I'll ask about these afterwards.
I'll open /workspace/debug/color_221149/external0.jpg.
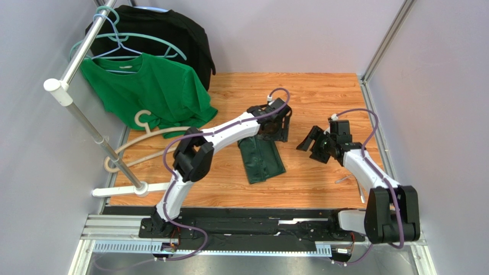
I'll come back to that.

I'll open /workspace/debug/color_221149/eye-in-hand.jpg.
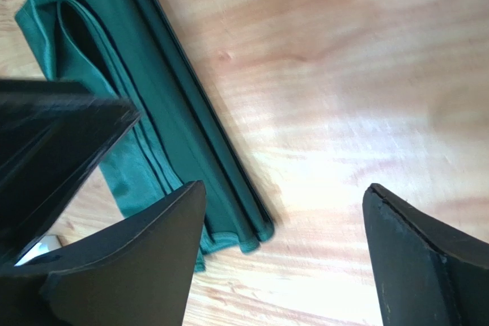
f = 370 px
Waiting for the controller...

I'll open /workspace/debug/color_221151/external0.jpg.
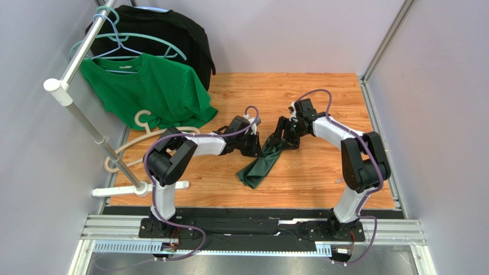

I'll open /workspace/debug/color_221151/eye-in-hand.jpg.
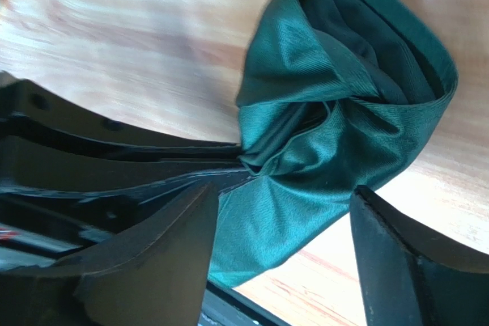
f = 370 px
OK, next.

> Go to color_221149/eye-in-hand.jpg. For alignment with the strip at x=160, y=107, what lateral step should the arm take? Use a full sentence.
The side offset from the fingertips to the strip at x=160, y=107 works out to 3.7 inches left.
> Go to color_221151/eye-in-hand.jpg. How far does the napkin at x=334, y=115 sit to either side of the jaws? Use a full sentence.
Laterally, the napkin at x=334, y=115 lies away from the gripper tips by 0.9 inches right.
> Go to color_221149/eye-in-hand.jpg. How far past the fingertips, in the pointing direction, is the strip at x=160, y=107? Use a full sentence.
Projected onto the approach axis, the distance from the fingertips to the strip at x=160, y=107 comes to 4.6 inches.
